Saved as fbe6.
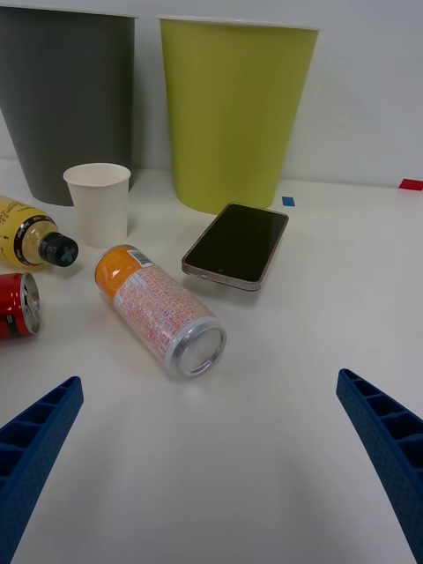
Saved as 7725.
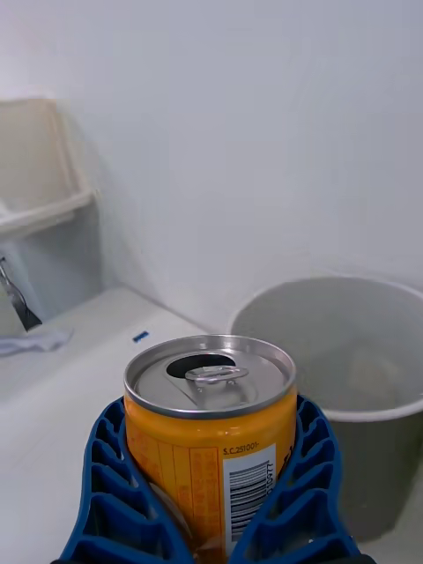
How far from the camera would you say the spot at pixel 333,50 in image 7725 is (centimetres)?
31.7 centimeters
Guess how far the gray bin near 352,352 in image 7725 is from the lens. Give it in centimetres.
41.1 centimeters
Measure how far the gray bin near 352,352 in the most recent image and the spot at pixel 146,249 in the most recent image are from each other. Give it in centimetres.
46.4 centimeters
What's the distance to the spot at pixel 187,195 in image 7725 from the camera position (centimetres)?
56.0 centimeters
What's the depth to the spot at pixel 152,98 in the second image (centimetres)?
51.6 centimeters
